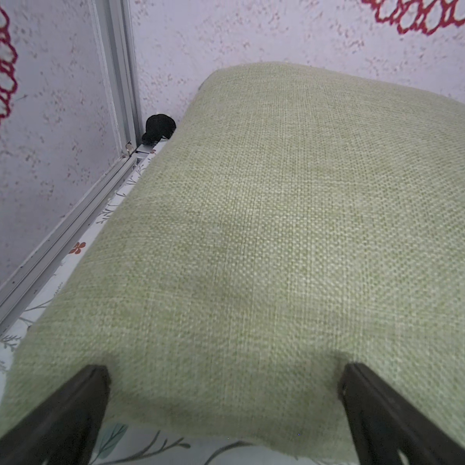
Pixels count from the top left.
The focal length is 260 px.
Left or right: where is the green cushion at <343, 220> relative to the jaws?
right
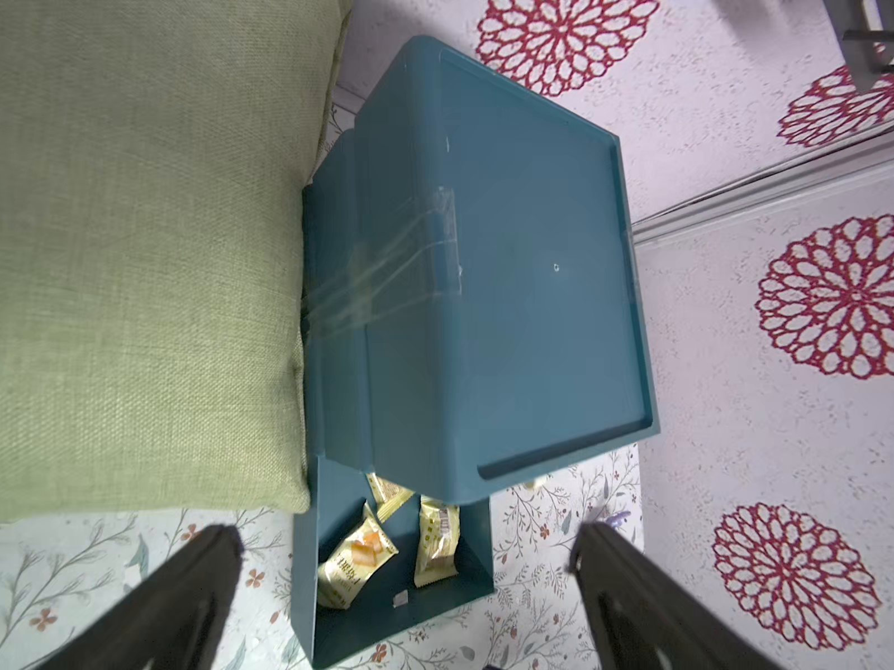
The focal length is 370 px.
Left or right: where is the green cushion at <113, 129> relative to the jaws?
left
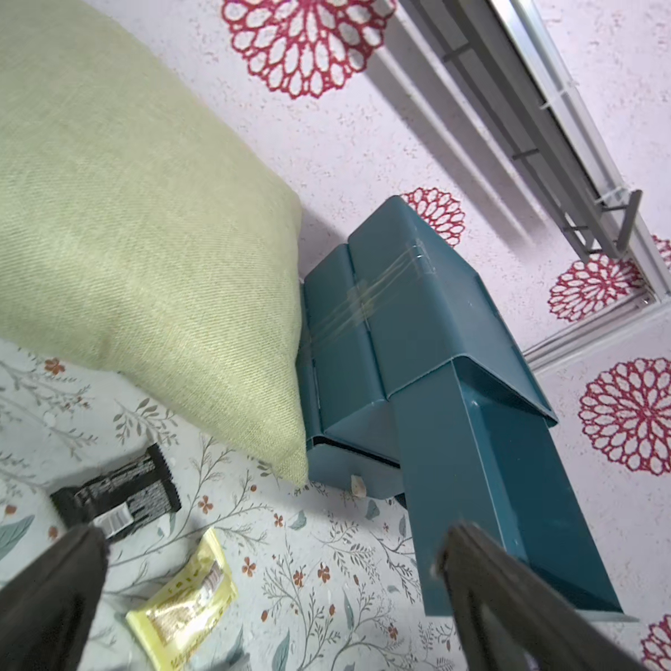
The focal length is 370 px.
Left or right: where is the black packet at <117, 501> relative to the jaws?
left
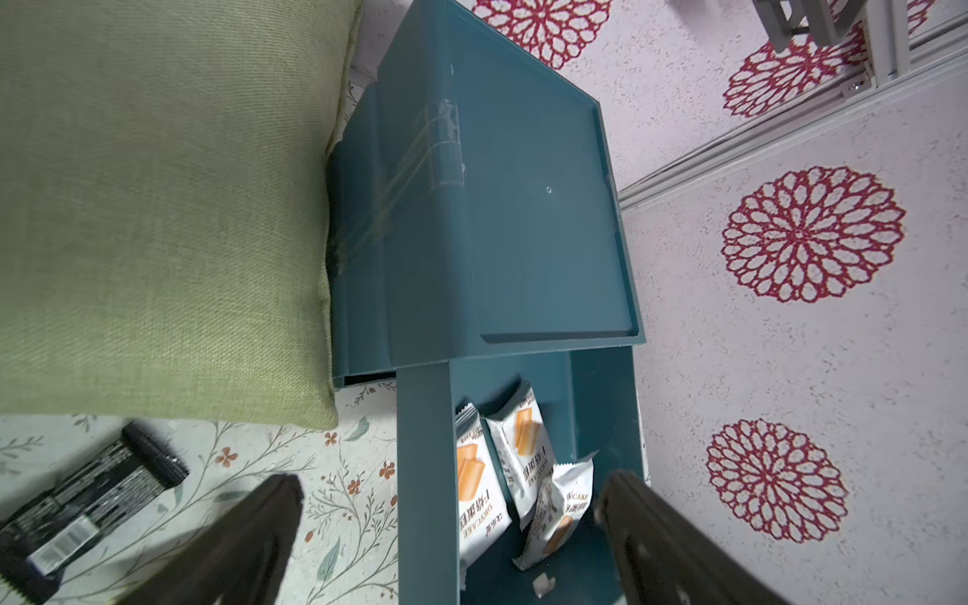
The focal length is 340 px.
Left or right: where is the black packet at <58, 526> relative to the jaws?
left
